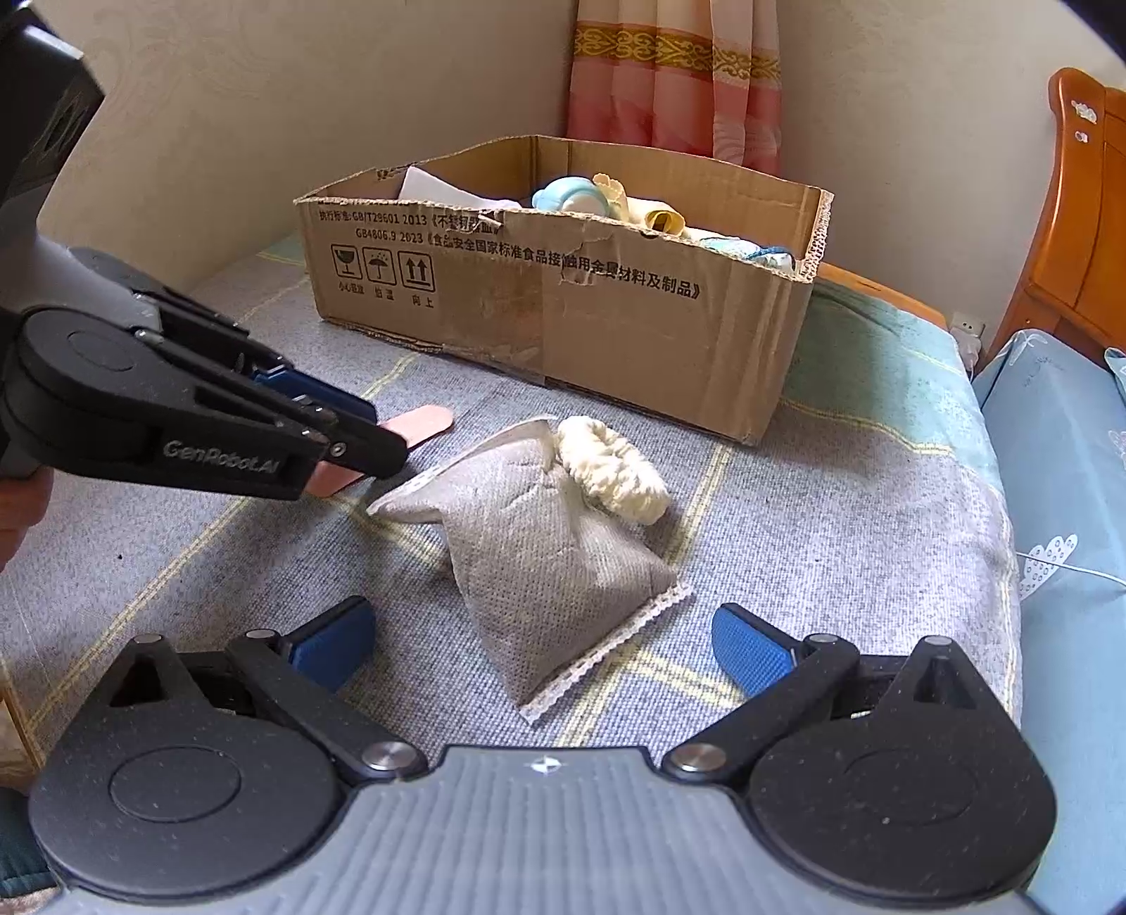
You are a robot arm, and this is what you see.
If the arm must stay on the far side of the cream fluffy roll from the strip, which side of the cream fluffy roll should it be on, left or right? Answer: right
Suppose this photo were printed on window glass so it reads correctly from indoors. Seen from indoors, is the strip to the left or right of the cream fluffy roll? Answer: left
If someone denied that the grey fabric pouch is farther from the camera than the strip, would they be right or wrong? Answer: right
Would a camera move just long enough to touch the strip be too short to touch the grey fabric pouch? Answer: no
